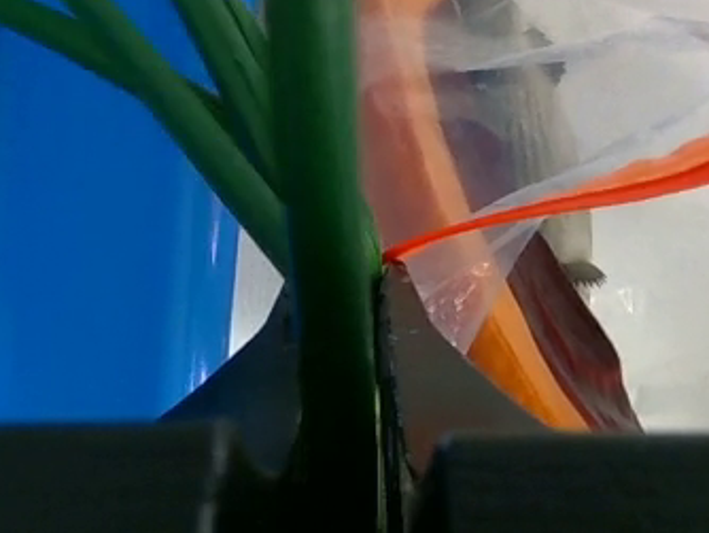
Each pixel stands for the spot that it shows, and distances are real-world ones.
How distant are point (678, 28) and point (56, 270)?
1.106 ft

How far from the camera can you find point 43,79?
24.6 centimetres

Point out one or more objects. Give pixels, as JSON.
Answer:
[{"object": "dark-red meat slab", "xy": [521, 300]}]

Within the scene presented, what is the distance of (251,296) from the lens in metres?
0.318

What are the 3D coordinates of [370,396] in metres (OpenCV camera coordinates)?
(0.002, 0.014, 0.095)

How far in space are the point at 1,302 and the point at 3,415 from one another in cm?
3.6

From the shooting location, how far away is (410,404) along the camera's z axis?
0.086 meters

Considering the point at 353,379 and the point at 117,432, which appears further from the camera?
the point at 353,379

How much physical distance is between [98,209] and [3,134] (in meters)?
0.072

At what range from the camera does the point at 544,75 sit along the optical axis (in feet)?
1.245

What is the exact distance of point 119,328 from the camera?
206 mm

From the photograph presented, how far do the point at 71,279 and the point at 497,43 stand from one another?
22.1 centimetres

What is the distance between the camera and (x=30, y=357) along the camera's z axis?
252mm

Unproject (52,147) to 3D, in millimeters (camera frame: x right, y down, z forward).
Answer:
(-89, -35, 240)

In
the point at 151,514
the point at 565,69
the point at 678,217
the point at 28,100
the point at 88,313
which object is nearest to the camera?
the point at 151,514

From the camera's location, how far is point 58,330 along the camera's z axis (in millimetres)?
236

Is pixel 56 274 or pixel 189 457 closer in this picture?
pixel 189 457

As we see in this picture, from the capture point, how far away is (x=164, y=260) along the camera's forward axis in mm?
188
